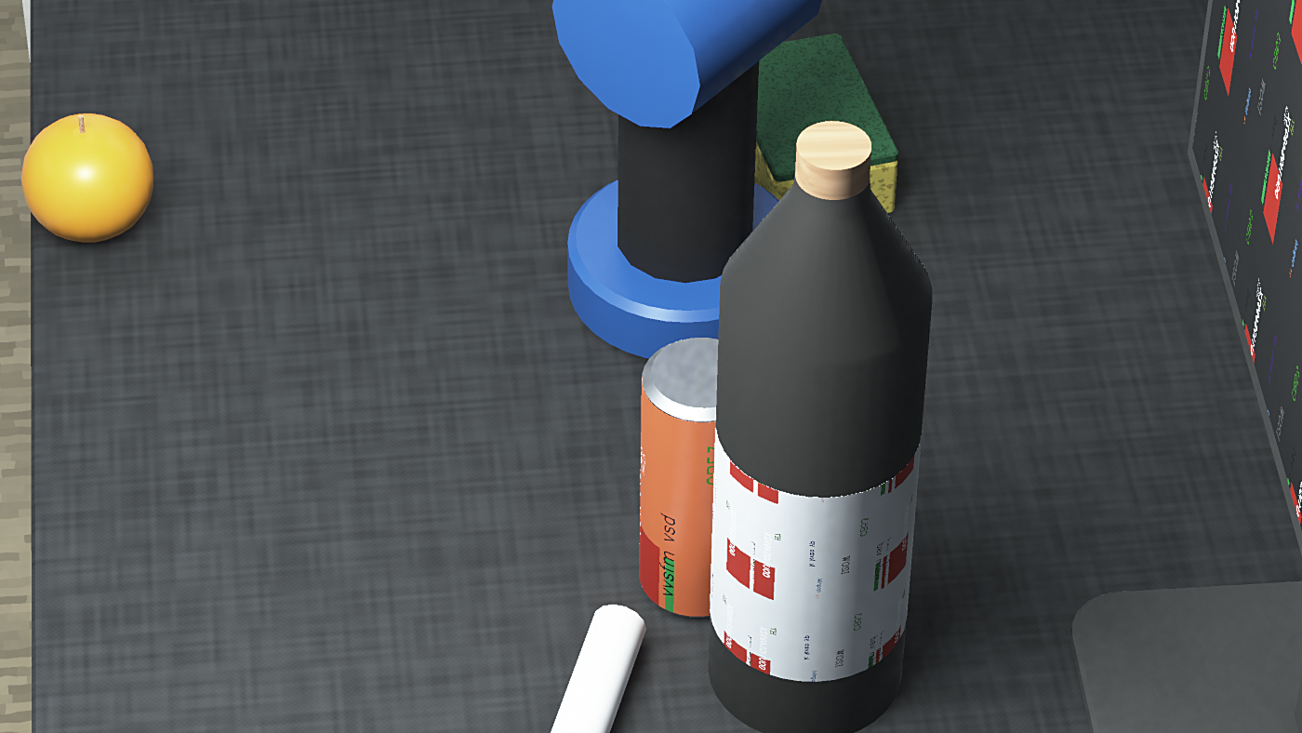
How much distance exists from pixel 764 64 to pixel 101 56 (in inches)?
14.04

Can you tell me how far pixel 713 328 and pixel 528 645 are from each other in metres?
0.205

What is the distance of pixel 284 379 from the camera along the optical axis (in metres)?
1.931

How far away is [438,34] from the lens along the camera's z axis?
212.4cm

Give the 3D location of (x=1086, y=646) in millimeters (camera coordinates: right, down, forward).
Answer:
(197, 127, 1795)

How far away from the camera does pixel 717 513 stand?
1.711 meters

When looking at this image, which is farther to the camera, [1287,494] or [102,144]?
[102,144]

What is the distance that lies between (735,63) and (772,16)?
0.030m

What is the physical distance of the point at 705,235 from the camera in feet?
6.277

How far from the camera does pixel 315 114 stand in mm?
2075

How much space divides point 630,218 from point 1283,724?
40.4 cm

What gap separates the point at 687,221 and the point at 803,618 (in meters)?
0.268

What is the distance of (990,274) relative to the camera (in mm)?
1991

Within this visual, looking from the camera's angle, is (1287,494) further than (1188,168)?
No

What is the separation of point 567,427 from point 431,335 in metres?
0.094

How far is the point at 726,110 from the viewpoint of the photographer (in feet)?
6.115

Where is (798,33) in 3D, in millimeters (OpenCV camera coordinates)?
(79, -179, 2129)

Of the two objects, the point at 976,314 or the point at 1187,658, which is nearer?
the point at 1187,658

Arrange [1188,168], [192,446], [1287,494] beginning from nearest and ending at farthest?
[1287,494], [192,446], [1188,168]

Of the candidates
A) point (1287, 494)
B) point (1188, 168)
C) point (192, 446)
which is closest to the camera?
point (1287, 494)

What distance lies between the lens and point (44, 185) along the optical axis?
196.4 centimetres

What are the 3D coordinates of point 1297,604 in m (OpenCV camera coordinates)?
(0.296, 0.109, 1.816)

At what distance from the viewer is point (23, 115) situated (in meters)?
3.243
